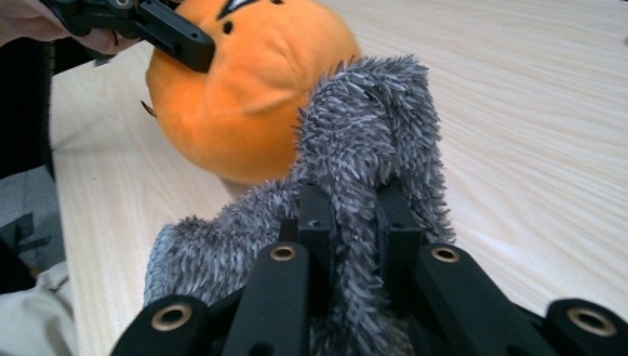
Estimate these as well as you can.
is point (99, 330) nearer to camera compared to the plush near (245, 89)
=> Nope.
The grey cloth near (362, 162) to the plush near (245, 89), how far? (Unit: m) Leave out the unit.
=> 0.090
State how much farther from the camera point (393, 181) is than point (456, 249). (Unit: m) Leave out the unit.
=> 0.022
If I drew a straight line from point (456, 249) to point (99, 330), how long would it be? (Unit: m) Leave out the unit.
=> 0.212
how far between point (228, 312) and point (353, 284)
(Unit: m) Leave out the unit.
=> 0.030
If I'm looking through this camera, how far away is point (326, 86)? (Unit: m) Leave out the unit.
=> 0.095
